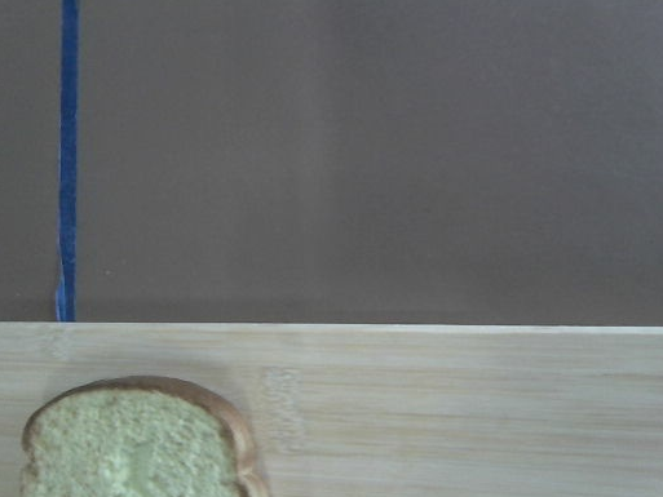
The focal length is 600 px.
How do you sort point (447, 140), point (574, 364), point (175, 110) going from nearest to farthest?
point (574, 364), point (447, 140), point (175, 110)

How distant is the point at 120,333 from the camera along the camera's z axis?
294 mm

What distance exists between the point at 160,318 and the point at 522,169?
7.49 inches

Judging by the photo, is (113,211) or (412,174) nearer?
(412,174)

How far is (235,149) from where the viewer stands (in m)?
0.295

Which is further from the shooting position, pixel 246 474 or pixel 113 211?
pixel 113 211

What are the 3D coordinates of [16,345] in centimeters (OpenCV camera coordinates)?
(-15.8, 4.8, 30.5)

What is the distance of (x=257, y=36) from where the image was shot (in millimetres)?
292

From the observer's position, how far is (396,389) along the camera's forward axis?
26.4 cm

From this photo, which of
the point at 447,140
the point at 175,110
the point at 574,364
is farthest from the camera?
the point at 175,110

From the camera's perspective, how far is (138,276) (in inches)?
12.11

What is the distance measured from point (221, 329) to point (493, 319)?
12.5 centimetres

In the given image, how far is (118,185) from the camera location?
309 mm

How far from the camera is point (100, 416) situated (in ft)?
0.920

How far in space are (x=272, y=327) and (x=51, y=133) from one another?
16.0cm

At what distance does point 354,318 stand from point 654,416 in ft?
0.435

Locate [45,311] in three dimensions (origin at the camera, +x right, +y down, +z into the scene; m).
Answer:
(-0.150, 0.033, 0.320)

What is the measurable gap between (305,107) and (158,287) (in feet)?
0.383

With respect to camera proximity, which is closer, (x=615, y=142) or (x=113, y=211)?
(x=615, y=142)

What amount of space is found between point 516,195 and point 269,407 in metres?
0.148

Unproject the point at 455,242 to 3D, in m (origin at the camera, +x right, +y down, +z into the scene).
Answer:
(0.057, -0.003, 0.272)

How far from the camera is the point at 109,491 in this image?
27.7 centimetres

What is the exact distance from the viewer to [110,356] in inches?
11.62
